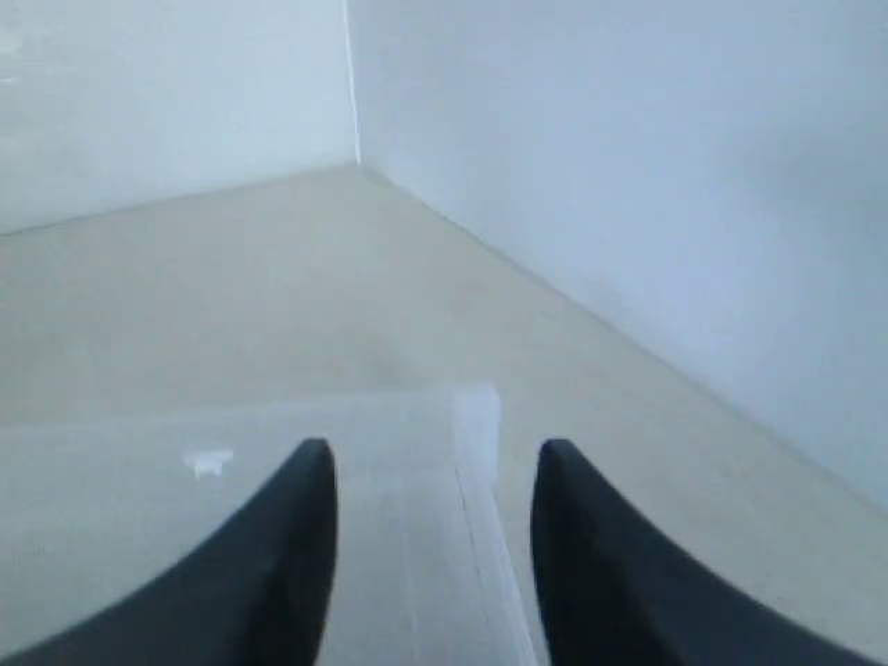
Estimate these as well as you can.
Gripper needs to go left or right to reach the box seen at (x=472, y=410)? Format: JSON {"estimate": "right"}
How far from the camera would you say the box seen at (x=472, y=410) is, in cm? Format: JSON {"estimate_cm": 43.7}
